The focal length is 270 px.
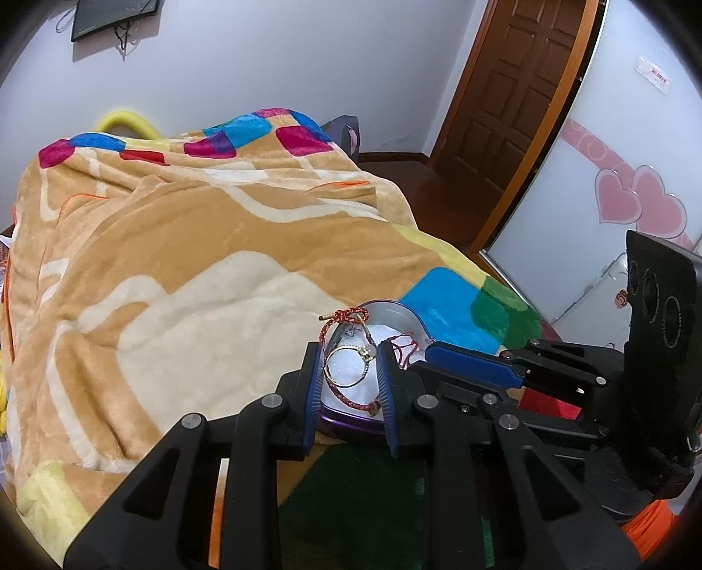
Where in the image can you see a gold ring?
[348, 366]

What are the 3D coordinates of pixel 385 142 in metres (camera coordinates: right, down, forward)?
(0.235, -0.982, 1.705)

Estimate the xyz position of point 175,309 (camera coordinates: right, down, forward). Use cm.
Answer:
(-13.5, 2.1, 17.4)

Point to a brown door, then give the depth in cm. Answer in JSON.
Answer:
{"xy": [518, 88], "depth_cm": 110.3}

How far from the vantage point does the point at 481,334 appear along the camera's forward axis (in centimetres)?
21.8

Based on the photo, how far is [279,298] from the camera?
0.210 m

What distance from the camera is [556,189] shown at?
2.560 feet

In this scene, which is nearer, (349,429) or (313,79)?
(349,429)

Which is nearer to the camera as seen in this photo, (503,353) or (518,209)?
(503,353)

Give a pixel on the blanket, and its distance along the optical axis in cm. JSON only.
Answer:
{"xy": [197, 272], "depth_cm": 19.4}

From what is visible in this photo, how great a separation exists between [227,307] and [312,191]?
0.865 feet

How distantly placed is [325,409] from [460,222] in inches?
63.58

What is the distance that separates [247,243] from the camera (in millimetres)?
224

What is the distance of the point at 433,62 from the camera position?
4.245ft

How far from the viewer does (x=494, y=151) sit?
57.11 inches

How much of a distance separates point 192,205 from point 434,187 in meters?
1.824

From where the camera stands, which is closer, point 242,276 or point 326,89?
point 242,276

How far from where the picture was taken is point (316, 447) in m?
0.138

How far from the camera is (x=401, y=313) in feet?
0.626

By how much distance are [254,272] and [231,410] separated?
0.114 metres
